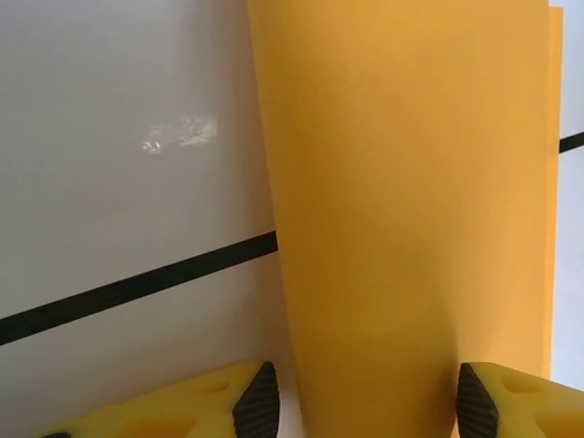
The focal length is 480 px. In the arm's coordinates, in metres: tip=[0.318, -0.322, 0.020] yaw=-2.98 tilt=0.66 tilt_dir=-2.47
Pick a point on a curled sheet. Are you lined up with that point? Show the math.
Curled sheet: pixel (408, 60)
Spot straight below the gripper: (367, 384)
Offset right in the image ~ 0.002 m
Offset up in the image ~ 0.061 m
Image right, in the arm's axes = (cos(yaw), sin(yaw)) = (cos(-2.98), sin(-2.98)) = (-0.987, -0.161)
Image up, in the arm's axes = (-sin(yaw), cos(yaw)) = (0.161, -0.987)
Move = offset right * image right + offset up * image up = 0.002 * (-0.987, -0.161) + 0.061 * (0.161, -0.987) = (0.008, -0.061) m
New position = tip + move = (0.318, -0.322) + (0.008, -0.061) = (0.326, -0.383) m
Length of the move = sqrt(0.008**2 + (-0.061)**2) = 0.062 m
Lined up (within 0.02 m)? 0.062 >= 0.02, so no
